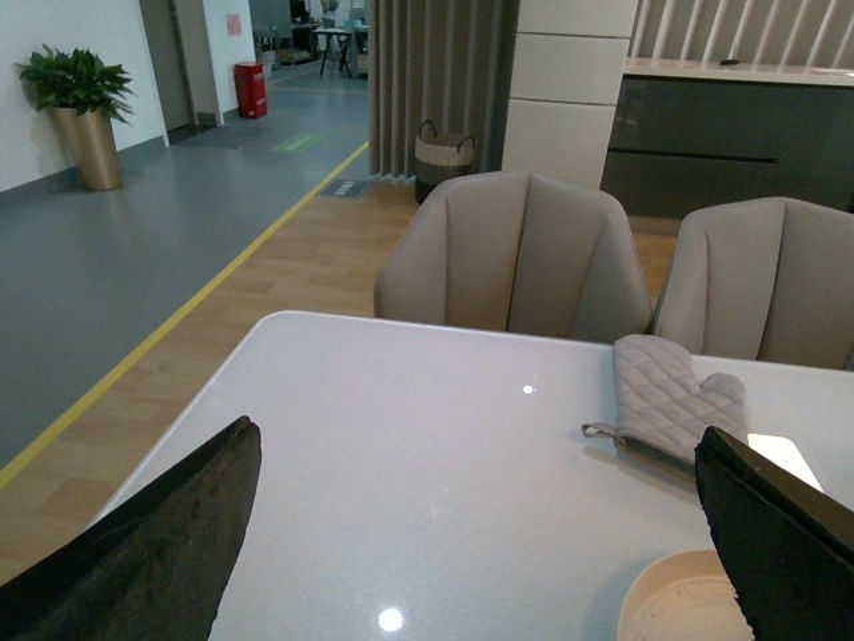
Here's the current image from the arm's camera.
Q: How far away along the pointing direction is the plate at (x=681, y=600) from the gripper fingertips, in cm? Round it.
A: About 18 cm
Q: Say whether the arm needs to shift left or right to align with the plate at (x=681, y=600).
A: Right
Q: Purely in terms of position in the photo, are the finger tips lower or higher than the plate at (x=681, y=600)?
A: Higher
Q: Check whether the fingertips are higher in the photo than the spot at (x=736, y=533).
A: Yes
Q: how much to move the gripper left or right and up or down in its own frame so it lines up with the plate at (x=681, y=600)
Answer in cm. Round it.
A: 20 cm right, then 34 cm down
